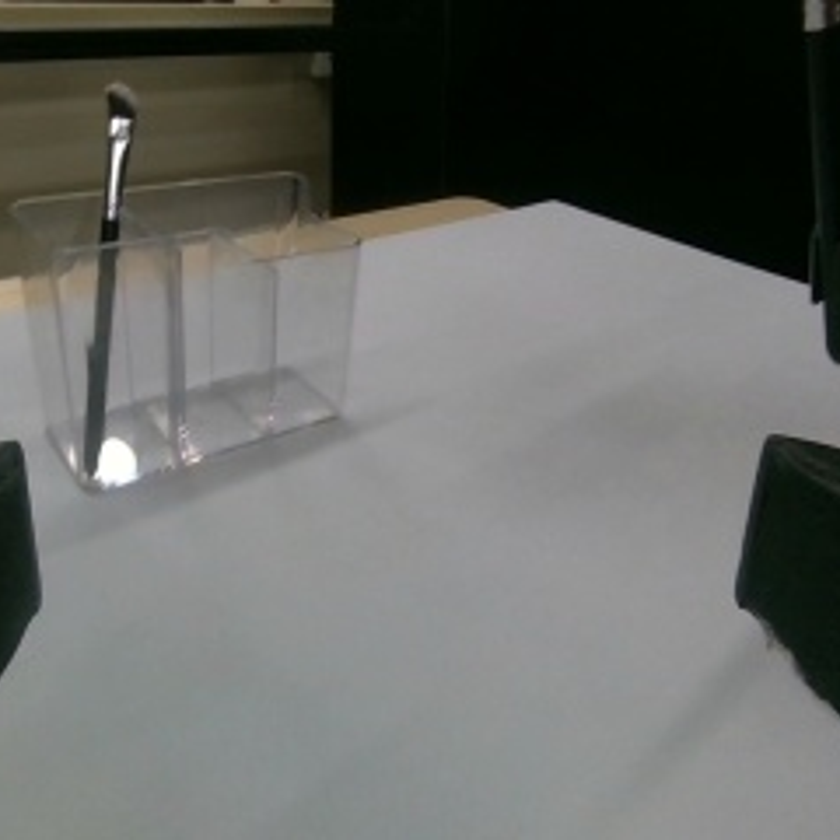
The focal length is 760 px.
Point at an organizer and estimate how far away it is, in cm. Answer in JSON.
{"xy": [232, 267], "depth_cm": 28.3}
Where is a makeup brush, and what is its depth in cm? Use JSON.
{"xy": [117, 96], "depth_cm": 29.7}
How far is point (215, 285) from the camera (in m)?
0.283
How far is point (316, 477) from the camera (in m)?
0.319
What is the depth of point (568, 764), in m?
0.211
